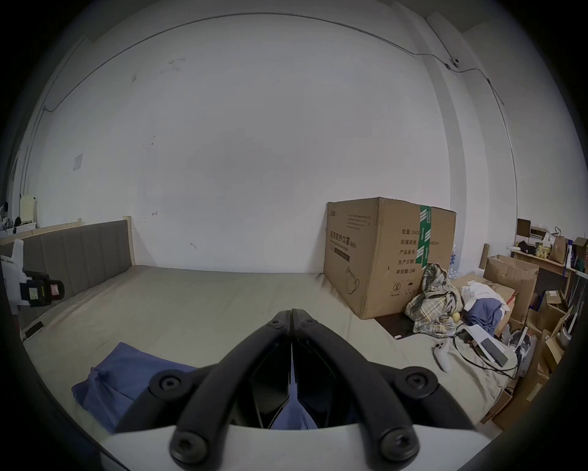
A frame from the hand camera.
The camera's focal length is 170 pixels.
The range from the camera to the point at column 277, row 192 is 112.1 cm.
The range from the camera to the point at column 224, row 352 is 42.6 cm.
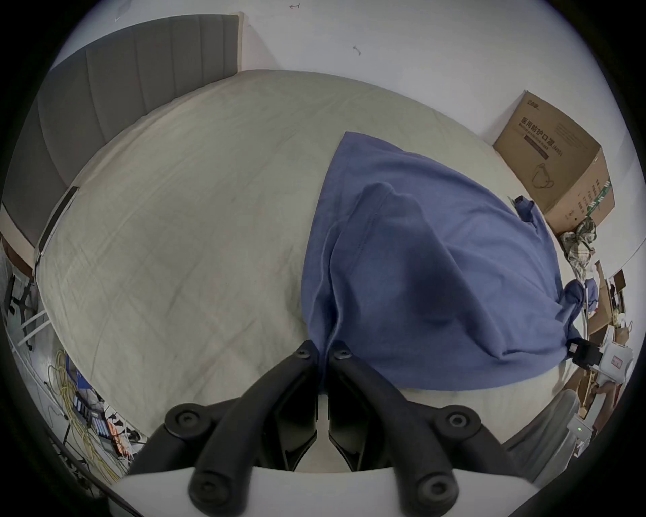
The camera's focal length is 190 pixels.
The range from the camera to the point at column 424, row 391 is 10.7 cm.
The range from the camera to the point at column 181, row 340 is 9.5 cm.
